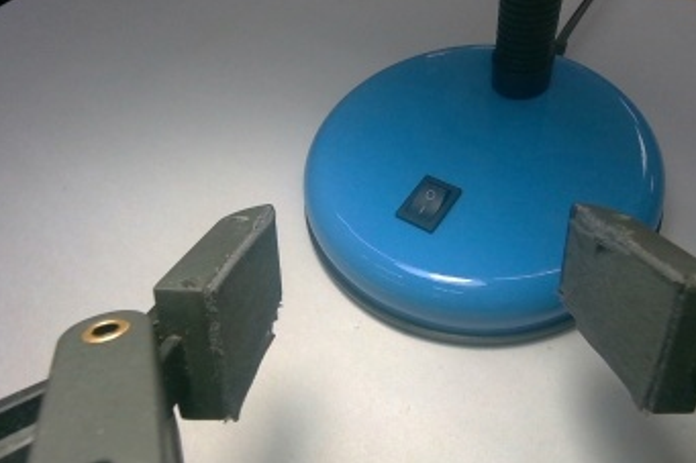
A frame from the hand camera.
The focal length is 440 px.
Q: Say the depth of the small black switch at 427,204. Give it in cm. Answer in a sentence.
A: The z-distance from the camera to the small black switch at 427,204 is 15.4 cm.
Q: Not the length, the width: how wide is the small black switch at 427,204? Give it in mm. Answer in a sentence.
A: Side to side, the width of the small black switch at 427,204 is about 14 mm.
